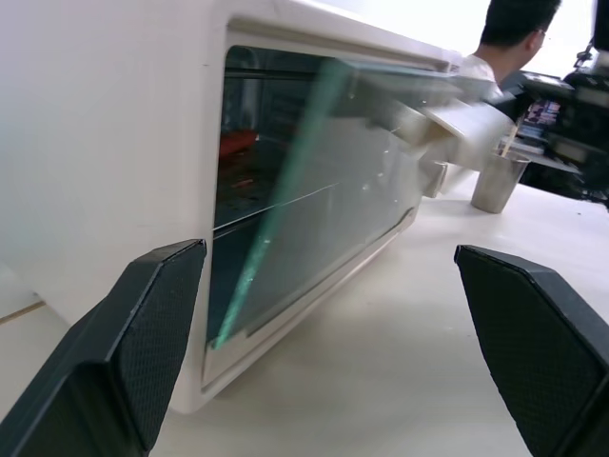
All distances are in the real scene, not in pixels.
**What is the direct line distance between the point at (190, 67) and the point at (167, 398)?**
8.5 centimeters

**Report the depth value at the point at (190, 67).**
10.4 centimeters

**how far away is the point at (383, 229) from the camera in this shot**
30.6 centimeters

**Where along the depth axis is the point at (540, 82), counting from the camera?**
22.6 centimeters

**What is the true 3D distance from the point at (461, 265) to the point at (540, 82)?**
19.1 centimeters

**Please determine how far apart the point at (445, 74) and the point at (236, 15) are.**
16.5 centimeters

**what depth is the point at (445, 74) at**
22.5 centimeters

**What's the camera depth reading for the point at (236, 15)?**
10.2 centimeters

